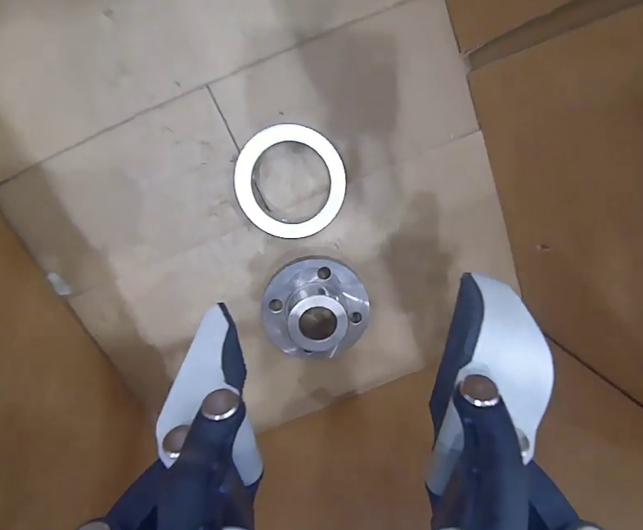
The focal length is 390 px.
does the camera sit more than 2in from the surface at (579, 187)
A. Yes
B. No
A

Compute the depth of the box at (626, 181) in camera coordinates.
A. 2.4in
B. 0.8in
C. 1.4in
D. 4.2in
D

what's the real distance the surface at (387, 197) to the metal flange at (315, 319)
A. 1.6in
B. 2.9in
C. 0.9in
B

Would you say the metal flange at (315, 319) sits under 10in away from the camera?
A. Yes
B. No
A

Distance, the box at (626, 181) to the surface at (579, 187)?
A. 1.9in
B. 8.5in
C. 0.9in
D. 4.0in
C

